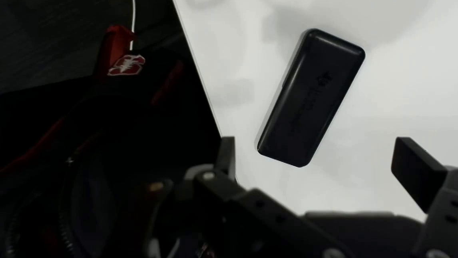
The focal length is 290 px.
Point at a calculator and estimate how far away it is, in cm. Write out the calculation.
Position in the image: (295, 134)
Edges: (283, 161), (336, 37)
Span in the image = √((336 - 283)² + (161 - 37)²) = 135 px
Actual span ≈ 19.1 cm
Depth = focal length × actual span / span in the image = 290 × 19.1 / 135 = 41.0 cm
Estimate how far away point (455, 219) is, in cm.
8.5
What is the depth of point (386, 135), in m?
0.44
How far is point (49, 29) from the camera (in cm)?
106.7
